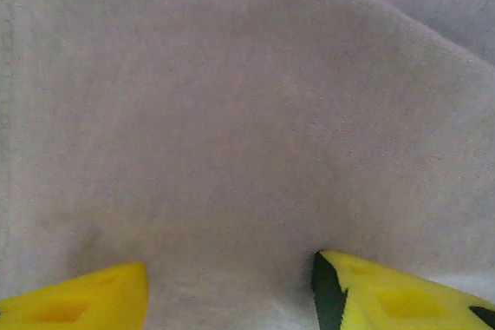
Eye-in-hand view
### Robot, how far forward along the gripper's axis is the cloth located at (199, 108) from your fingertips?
Roughly 1.0 cm.

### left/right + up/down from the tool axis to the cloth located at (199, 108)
0.8 cm left and 4.3 cm up should do it.

